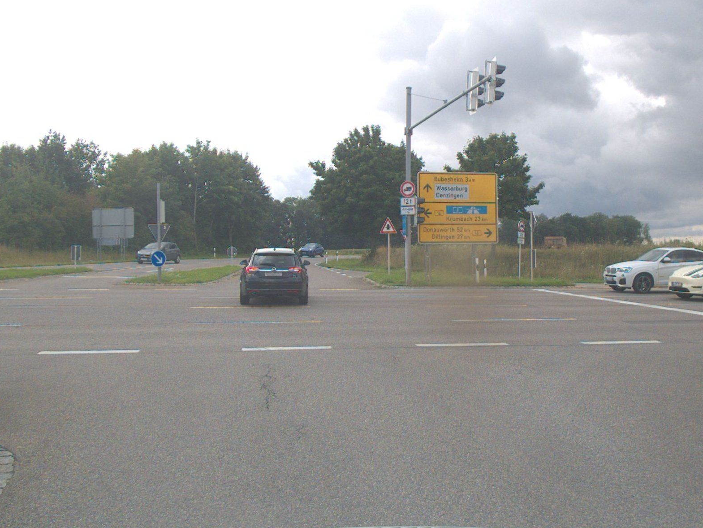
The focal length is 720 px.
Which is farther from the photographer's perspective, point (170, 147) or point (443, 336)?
point (170, 147)

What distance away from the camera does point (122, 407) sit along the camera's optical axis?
7.46m

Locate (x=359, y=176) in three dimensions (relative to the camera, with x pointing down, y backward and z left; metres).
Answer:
(-6.73, -58.83, -0.63)

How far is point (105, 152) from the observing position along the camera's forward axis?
79.1 meters

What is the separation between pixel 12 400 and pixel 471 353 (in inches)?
246

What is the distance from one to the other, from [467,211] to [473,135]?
20411 mm

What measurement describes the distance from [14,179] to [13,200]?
8.48 ft

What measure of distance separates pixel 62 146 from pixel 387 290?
185 ft

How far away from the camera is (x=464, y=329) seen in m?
13.9

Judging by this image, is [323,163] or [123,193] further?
[123,193]

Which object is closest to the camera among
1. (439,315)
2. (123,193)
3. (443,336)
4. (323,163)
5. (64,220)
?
(443,336)

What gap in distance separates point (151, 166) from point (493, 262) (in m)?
34.5

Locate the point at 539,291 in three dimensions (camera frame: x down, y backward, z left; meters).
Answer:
(0.91, -25.04, -6.56)

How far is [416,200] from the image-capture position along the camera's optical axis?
93.5 ft

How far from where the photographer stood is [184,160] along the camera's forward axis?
261ft

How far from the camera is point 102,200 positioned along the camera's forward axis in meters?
66.5

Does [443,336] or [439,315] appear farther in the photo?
[439,315]

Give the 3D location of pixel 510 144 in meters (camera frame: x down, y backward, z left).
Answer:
(-7.31, -45.93, -10.20)

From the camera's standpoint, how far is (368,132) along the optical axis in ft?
197

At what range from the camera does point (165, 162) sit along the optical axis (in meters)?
79.5

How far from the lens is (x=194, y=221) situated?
7901 cm

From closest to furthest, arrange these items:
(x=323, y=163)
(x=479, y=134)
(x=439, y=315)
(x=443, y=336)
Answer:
(x=443, y=336) < (x=439, y=315) < (x=479, y=134) < (x=323, y=163)

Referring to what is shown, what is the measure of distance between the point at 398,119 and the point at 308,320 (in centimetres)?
1519
